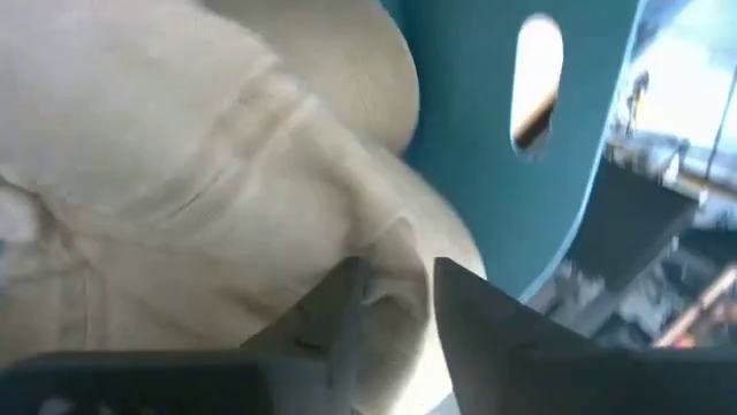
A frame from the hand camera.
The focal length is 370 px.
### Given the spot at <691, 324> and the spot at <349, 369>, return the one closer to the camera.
the spot at <349, 369>

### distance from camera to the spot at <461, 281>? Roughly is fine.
around 9 cm

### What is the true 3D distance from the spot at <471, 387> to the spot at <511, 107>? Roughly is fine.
around 13 cm

